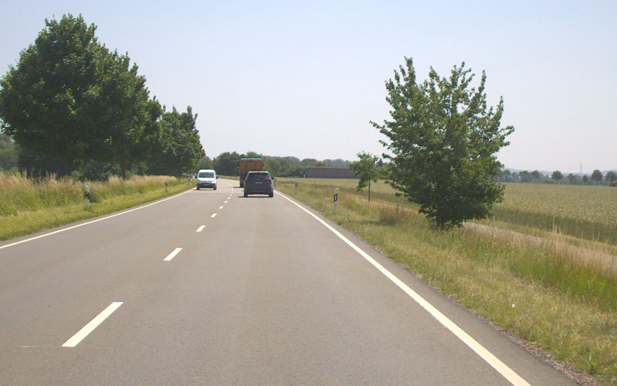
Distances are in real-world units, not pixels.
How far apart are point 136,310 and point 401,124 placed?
100 feet

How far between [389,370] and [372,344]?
1687 millimetres

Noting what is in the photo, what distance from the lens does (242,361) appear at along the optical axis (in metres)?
11.3

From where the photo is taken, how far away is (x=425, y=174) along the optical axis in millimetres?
45100

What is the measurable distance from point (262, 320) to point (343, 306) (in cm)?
196

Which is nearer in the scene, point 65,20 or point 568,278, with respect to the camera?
point 568,278

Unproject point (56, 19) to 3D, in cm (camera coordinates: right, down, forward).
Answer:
(-1178, -804, 6457)

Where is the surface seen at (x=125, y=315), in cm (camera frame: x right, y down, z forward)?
(-198, 131, 1496)

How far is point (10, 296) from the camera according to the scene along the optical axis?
1698 cm

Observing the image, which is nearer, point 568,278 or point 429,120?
point 568,278

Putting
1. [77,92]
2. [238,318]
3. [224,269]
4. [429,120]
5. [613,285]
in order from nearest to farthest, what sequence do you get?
[238,318] < [613,285] < [224,269] < [429,120] < [77,92]

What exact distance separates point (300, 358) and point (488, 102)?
34401 mm

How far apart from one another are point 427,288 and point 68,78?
155ft

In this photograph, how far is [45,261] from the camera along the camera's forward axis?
77.2ft

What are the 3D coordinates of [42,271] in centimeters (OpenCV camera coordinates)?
(-407, 119, 2115)

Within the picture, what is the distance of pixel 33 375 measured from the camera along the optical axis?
10468 millimetres

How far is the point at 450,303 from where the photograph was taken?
1664cm

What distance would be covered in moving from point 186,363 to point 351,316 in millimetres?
4067

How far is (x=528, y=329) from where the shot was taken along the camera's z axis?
46.0ft

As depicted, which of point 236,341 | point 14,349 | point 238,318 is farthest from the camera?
point 238,318

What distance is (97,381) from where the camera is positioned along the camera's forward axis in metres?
10.2

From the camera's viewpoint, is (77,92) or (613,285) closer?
(613,285)

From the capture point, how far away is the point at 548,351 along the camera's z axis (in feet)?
41.0
